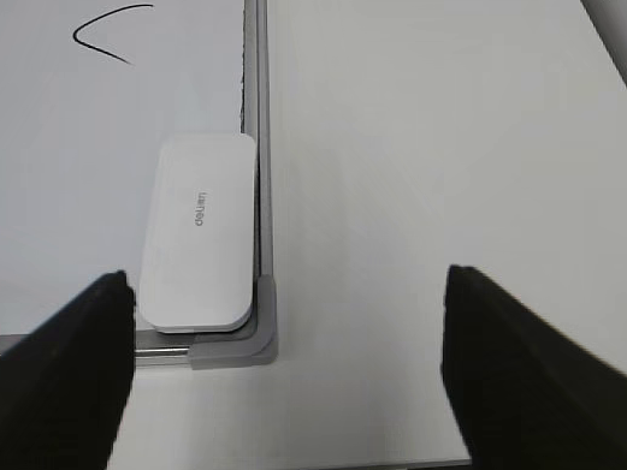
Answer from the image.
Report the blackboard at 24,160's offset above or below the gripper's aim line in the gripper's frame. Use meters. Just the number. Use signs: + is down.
+0.076
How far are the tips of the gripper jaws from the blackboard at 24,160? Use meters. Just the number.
0.330
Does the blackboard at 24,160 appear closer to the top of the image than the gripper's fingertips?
yes
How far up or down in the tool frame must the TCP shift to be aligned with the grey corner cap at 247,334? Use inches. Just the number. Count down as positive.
+5.1
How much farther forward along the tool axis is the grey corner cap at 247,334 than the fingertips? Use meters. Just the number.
0.155
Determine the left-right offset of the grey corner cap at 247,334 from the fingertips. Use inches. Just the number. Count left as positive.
+0.7
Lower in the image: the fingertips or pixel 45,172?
the fingertips
